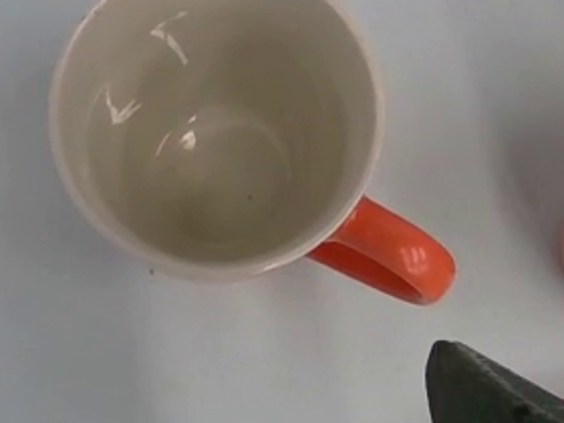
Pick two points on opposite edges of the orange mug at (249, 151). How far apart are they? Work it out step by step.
Physical span ≈ 7.7 cm
Opposite edges: (87, 219), (379, 98)
Apparent span = √((379 - 87)² + (219 - 98)²) = 316 px
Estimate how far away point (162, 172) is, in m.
0.286
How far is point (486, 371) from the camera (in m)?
0.123
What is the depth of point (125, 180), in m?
0.255
